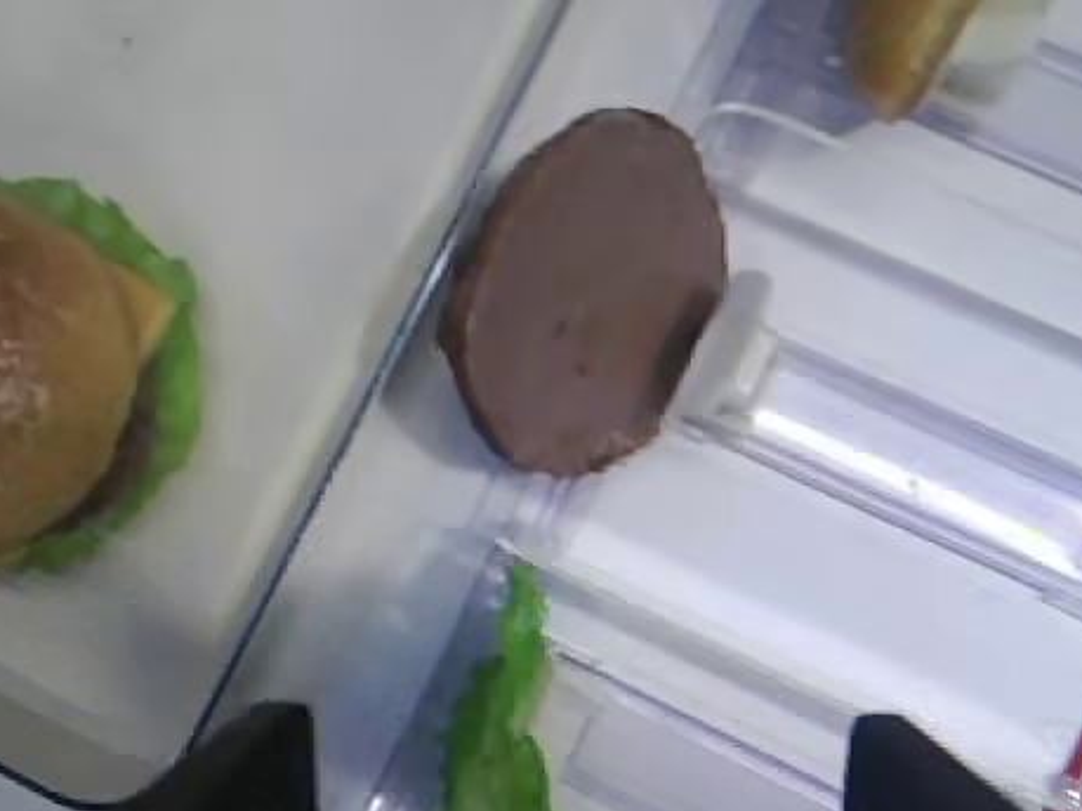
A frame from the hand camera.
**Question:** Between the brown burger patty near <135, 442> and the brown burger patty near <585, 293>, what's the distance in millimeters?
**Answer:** 132 mm.

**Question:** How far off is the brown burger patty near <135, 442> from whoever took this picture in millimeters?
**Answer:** 312 mm.

